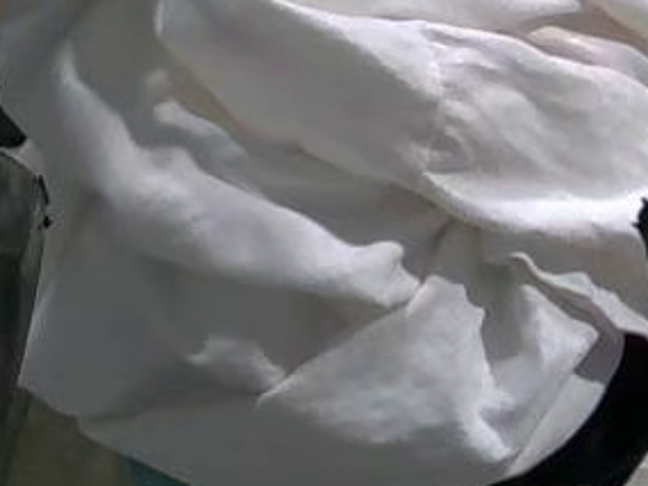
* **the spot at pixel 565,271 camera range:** 26.5 centimetres.
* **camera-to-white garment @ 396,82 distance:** 23.9 centimetres.
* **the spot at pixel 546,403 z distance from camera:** 27.4 centimetres.
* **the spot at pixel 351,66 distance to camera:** 23.8 centimetres.
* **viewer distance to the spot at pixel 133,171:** 25.3 centimetres.
